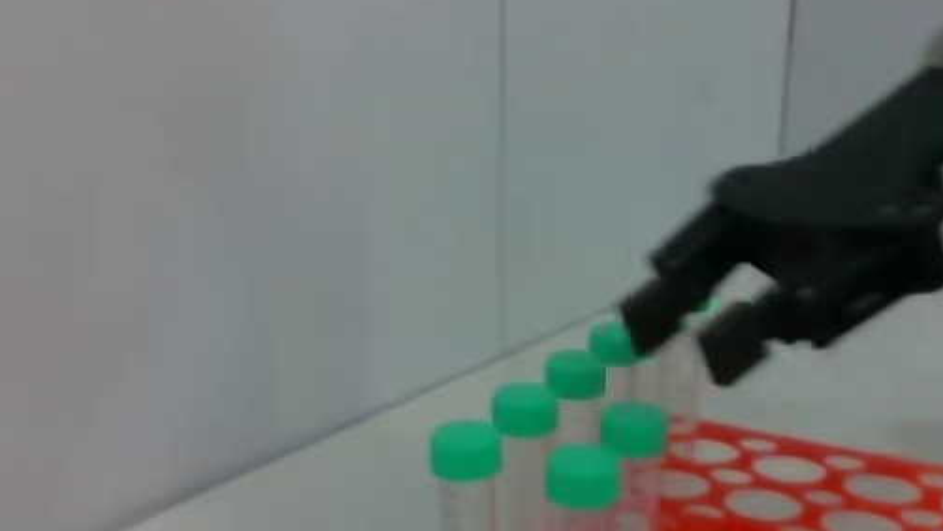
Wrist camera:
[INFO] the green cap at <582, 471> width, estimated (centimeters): 2.0
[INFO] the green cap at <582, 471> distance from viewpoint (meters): 0.321
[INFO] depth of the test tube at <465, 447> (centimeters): 33.6
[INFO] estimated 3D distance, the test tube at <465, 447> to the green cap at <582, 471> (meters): 0.037
